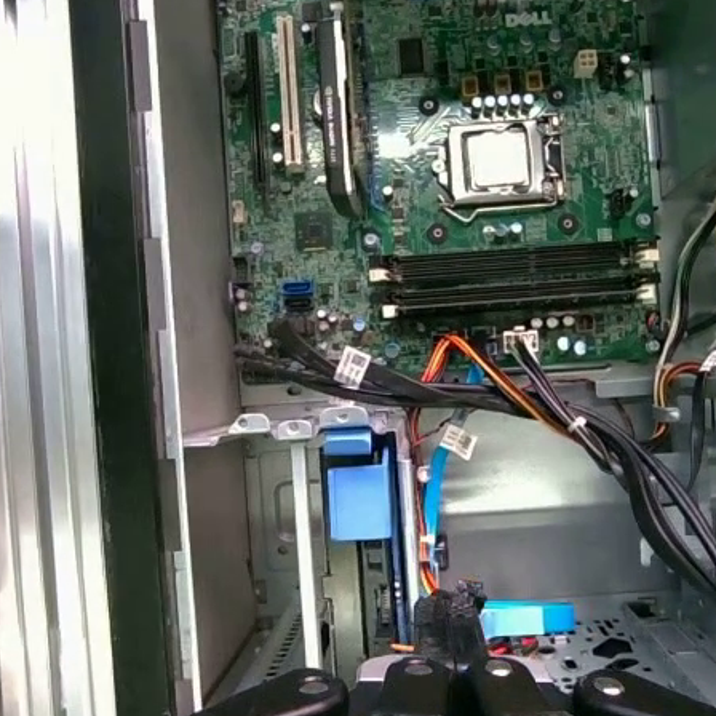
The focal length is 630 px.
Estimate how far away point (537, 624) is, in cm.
18.9
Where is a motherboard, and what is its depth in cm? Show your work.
Position in the image: (437, 160)
Edges: (228, 181), (650, 168)
Apparent size = √((650 - 228)² + (181 - 168)²) = 422 px
True size ≈ 24.4 cm
Depth = focal length · true size / apparent size = 630 · 24.4 / 422 = 36.4 cm
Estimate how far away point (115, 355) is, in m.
0.209
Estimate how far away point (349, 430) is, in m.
0.226
